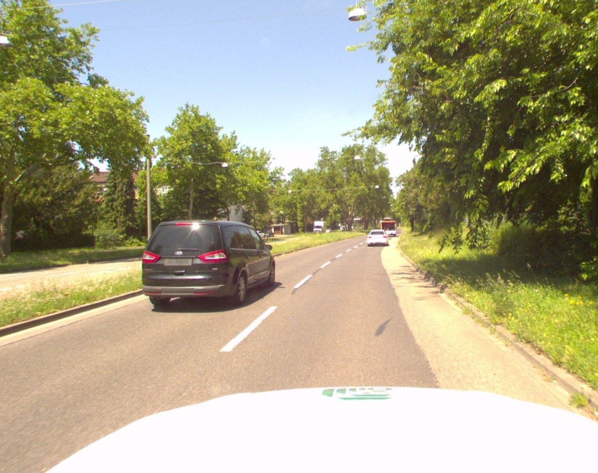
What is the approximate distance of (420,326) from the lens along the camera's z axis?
680cm

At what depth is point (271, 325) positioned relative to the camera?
711cm

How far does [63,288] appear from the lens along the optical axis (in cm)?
891

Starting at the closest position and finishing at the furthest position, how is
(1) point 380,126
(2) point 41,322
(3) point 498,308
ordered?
(3) point 498,308, (2) point 41,322, (1) point 380,126

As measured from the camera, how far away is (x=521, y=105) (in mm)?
6984

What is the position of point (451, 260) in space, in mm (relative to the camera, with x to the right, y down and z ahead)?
(5327, 811, 14658)

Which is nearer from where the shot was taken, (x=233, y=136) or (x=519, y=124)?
(x=519, y=124)

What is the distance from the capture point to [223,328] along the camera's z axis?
7095mm

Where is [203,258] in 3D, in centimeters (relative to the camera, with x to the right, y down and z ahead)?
(-156, 35, 769)

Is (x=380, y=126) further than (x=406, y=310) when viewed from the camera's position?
Yes

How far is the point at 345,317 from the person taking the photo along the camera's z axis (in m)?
7.55

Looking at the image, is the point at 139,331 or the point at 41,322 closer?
the point at 139,331

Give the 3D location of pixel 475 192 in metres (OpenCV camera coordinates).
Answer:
(4.13, -1.01, 9.74)

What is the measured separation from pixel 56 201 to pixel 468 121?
142ft

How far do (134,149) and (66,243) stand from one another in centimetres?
2484

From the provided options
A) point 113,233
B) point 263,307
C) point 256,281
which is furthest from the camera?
point 113,233

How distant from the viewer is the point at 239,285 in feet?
29.4

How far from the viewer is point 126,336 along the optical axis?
6869 millimetres

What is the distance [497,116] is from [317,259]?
16728 mm

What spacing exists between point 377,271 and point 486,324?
32.3 ft

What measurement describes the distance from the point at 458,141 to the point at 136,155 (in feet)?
89.1

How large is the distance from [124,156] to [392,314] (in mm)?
24248

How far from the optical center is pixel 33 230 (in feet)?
145
